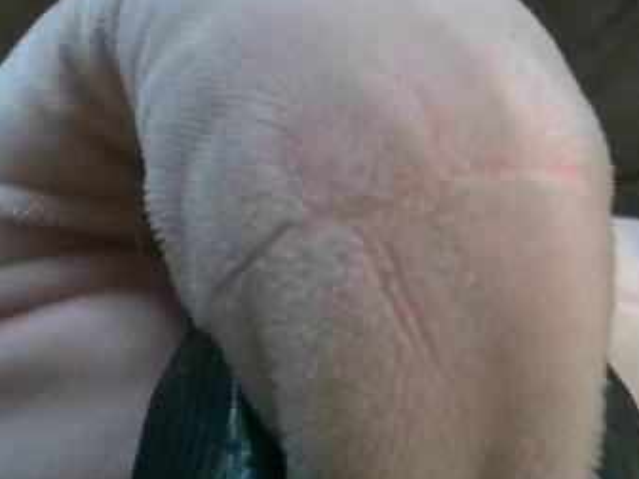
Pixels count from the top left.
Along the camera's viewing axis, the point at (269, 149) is 0.060 m out.
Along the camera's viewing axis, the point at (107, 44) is 0.089 m out.
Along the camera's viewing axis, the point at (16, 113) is 0.103 m out.
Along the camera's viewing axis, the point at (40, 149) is 0.102 m out.
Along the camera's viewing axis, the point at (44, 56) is 0.101 m out.
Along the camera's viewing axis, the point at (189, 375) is 0.067 m out.
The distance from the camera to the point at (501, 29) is 0.068 m.
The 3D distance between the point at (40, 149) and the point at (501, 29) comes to 0.064 m.
